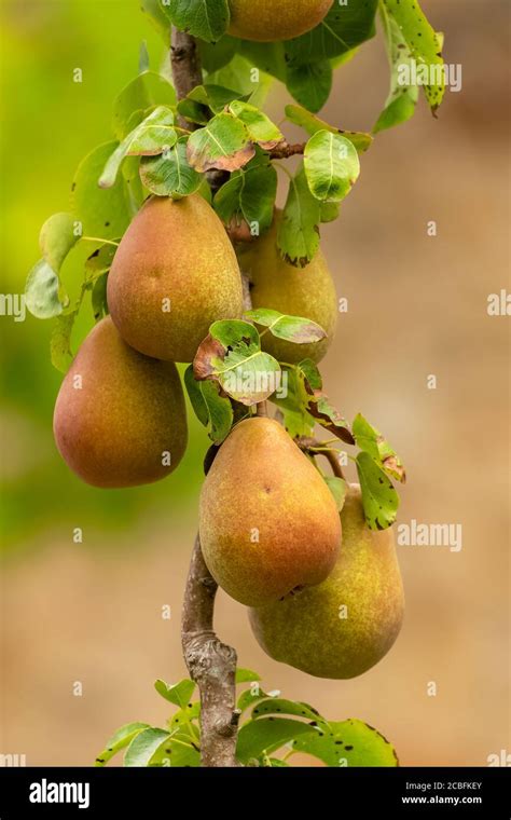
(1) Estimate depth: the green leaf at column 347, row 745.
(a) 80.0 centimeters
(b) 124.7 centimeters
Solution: a
